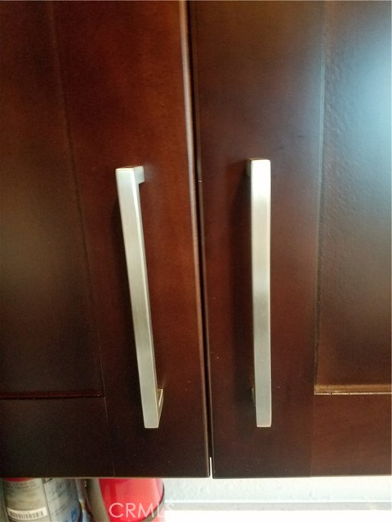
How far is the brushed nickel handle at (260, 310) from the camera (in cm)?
24.6
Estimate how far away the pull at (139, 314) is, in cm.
25.2
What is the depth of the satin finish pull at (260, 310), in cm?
24.6
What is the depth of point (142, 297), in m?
0.25
